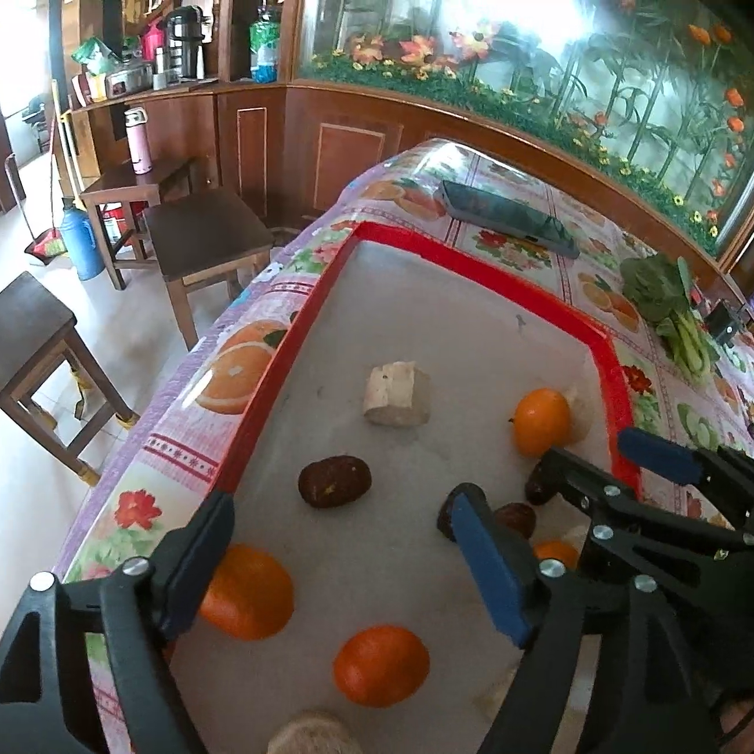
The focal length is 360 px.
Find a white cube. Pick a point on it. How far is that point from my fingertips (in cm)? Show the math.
Where the fingertips would meet: at (341, 492), depth ≈ 13.1 cm
White cube: at (397, 399), depth ≈ 14.7 cm
Forward = object depth − fingertip depth = 14.7 − 13.1 = 1.6 cm
Right of the fingertips ≈ 2.3 cm
Down from the fingertips ≈ -3.5 cm
Distance = √(forward² + right² + down²) = √(1.6² + 2.3² + (-3.5)²) = 4.5 cm
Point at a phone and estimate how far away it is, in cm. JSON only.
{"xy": [471, 205], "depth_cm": 30.6}
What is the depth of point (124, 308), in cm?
116.3
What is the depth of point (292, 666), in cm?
10.9
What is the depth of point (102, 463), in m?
0.850
